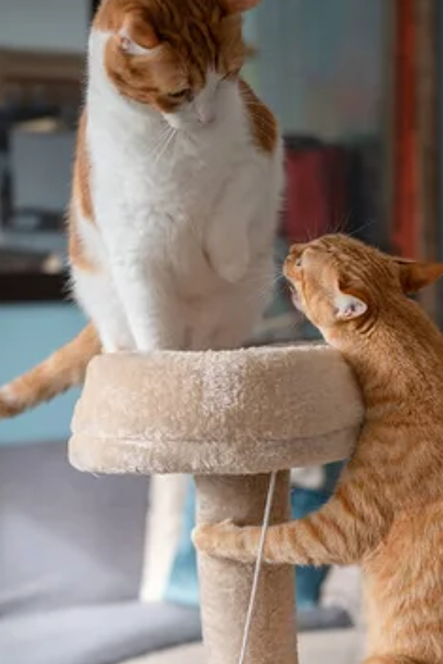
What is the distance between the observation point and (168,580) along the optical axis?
2766 mm

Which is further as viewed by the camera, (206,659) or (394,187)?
(394,187)

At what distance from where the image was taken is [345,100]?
141 inches

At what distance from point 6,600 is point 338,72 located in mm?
2012

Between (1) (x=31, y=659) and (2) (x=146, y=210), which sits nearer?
(2) (x=146, y=210)

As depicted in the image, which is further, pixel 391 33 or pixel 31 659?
pixel 391 33

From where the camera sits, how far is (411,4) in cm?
365

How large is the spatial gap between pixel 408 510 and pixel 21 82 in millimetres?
2565

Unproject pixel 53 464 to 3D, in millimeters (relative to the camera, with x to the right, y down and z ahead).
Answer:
(-469, 372, 2948)

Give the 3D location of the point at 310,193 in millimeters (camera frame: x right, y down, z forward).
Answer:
(295, -458, 3528)

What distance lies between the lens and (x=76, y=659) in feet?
7.68

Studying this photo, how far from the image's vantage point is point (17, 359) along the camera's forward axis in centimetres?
320

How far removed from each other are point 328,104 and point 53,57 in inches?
36.3

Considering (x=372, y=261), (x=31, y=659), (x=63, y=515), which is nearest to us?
(x=372, y=261)

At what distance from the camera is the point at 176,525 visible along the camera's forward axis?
2891 millimetres

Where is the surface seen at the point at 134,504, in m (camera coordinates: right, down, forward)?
(-0.25, 0.49, 2.96)

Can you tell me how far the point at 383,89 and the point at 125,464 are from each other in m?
2.94

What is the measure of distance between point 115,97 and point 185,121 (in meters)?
0.08

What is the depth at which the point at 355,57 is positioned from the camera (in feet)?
11.8

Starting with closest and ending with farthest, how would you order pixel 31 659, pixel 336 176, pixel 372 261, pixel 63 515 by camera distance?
pixel 372 261
pixel 31 659
pixel 63 515
pixel 336 176

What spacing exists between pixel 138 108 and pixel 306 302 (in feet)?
0.87

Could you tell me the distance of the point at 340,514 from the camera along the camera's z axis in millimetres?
914

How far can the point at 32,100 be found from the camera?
3.20 metres
